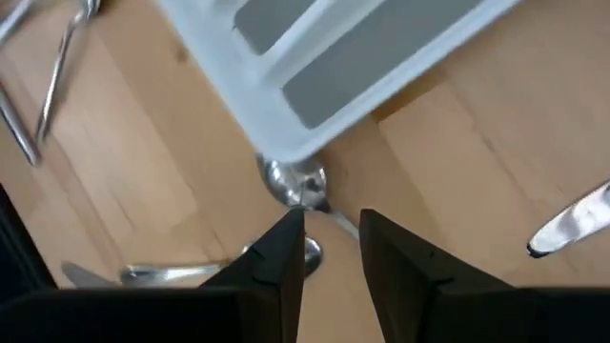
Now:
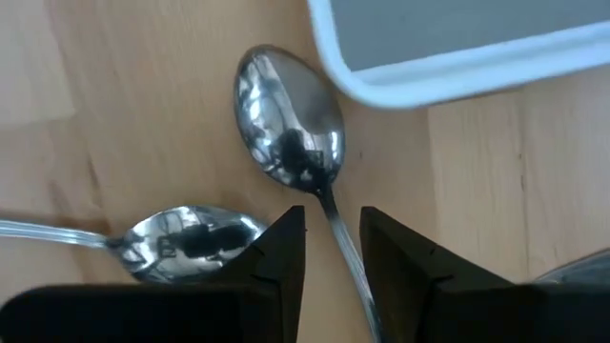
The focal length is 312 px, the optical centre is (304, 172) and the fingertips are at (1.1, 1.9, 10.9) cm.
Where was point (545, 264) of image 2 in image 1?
[552, 205]
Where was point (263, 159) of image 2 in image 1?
[293, 203]
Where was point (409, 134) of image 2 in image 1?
[374, 148]
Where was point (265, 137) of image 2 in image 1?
[288, 189]
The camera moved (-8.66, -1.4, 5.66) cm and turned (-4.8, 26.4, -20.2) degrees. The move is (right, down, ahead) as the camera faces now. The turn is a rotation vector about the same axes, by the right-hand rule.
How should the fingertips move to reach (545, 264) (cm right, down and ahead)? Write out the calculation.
Same point in image 1: (552, 205)
Lens distortion: small
Corrected for the turn = (552, 205) rotated by (4.8, -26.4, 20.2) degrees = (356, 220)
Disparity in x = 356 - 545 = -189 px
Pixels from centre = 356 - 304 = 52 px
Depth = (focal length * move right - pixels from centre * move ahead) / disparity = (312 * (-8.66) - 52 * 5.66) / (-189) = (-2701.92 - 294.32) / (-189) = -2996.24 / (-189) = 15.9 cm
Right of the camera: about 12.5 cm
Down from the camera: about 4.8 cm
From the fingertips = (right, down, depth) - fingertips = (12.5, 4.8, 15.9) - (1.1, 1.9, 10.9) = (11.4, 2.9, 5.0) cm
Between the fingers? no
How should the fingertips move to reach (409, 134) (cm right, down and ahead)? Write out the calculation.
Same point in image 1: (374, 148)
Lens distortion: small
Corrected for the turn = (374, 148) rotated by (4.8, -26.4, 20.2) degrees = (239, 122)
Disparity in x = 239 - 409 = -170 px
Pixels from centre = 239 - 304 = -65 px
Depth = (focal length * move right - pixels from centre * move ahead) / disparity = (312 * (-8.66) - (-65) * 5.66) / (-170) = (-2701.92 - (-367.9)) / (-170) = -2334.02 / (-170) = 13.7 cm
Right of the camera = (x - centre x) * depth / focal length = (409 - 304) * 13.7 / 312 = 4.6 cm
Down from the camera = (y - centre y) * depth / focal length = (134 - 172) * 13.7 / 312 = -1.7 cm
From the fingertips = (right, down, depth) - fingertips = (4.6, -1.7, 13.7) - (1.1, 1.9, 10.9) = (3.5, -3.6, 2.8) cm
Between the fingers? no
